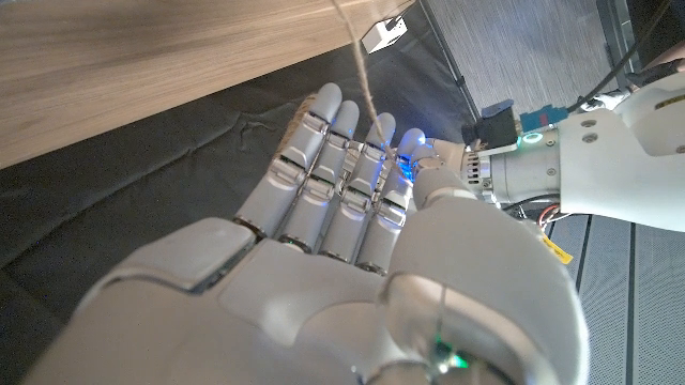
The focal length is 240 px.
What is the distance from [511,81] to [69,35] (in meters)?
2.160

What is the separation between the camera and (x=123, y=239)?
380 mm

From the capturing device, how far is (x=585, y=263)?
145.9cm

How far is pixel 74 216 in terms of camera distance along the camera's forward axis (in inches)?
13.96

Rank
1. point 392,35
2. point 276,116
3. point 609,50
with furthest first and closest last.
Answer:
point 609,50
point 392,35
point 276,116

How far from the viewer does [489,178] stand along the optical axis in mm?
212

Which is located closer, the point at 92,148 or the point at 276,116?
the point at 92,148

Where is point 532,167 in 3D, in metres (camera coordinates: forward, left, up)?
(0.191, -0.149, 0.025)

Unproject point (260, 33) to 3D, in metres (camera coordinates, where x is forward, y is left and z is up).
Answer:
(0.404, 0.146, 0.263)

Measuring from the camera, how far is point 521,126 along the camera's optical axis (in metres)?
0.190

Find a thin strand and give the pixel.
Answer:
[359, 64]

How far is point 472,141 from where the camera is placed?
8.55 inches

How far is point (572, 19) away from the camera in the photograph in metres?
1.367

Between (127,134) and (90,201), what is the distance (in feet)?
0.369

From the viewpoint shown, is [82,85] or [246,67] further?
[246,67]

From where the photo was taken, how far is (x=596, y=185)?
0.163 m

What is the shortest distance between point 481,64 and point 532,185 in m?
2.010

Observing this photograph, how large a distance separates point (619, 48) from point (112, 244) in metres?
2.233
